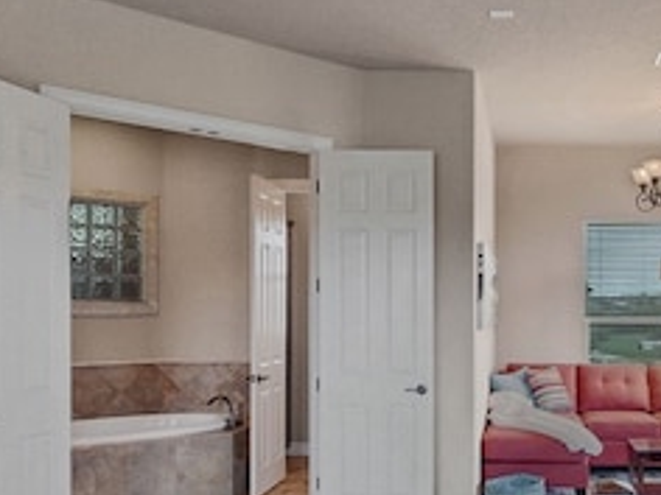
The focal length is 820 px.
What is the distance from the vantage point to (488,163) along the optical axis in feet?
21.4

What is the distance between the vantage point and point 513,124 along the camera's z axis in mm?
6720

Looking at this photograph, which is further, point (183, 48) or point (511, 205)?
point (511, 205)

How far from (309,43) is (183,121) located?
0.84 metres

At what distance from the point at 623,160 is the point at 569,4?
370 cm

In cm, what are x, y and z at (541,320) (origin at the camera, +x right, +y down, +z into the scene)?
(198, 67, 744)

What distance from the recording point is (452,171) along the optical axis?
5.17 m

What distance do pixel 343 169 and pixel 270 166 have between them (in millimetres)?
2191

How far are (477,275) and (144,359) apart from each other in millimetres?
2896

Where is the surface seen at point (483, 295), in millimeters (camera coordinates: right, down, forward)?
(1087, 333, 5709)

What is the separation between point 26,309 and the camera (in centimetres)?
400

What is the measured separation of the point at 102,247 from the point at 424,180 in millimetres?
2901

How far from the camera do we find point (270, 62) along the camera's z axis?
505cm

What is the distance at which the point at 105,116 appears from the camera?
4543 millimetres

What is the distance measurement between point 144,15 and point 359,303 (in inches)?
74.5

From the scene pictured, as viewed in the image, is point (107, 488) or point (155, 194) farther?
point (155, 194)

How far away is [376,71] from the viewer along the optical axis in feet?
17.5

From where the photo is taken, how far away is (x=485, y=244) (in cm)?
596

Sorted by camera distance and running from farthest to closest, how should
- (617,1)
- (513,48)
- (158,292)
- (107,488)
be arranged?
(158,292)
(107,488)
(513,48)
(617,1)

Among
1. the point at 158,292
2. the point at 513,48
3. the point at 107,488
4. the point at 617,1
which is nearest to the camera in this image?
the point at 617,1

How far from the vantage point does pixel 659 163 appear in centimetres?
625

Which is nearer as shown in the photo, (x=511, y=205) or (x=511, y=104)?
(x=511, y=104)

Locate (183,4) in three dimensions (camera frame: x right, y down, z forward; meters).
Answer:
(-0.66, -1.18, 4.46)
